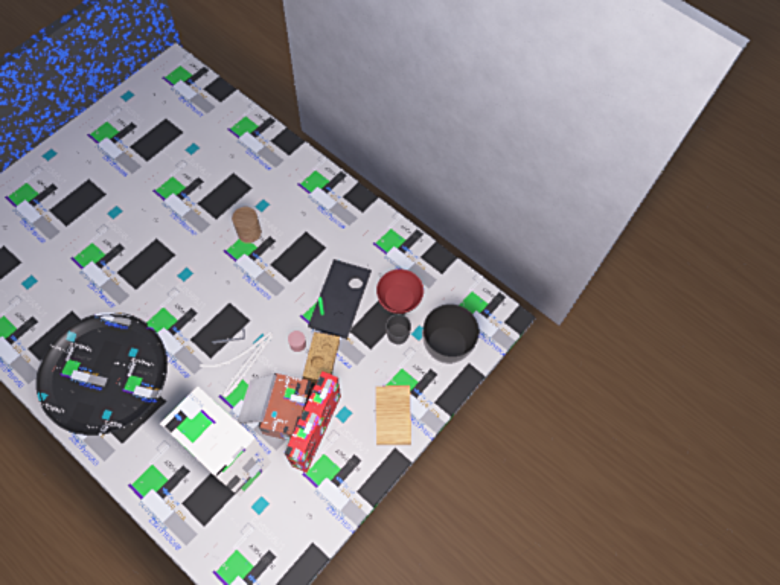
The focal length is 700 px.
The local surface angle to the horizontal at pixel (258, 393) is 53 degrees.
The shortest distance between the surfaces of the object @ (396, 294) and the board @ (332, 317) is 1.0 inches.
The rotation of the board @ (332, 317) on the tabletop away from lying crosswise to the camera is 73 degrees.
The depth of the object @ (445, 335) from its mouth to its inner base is 2.6 inches.
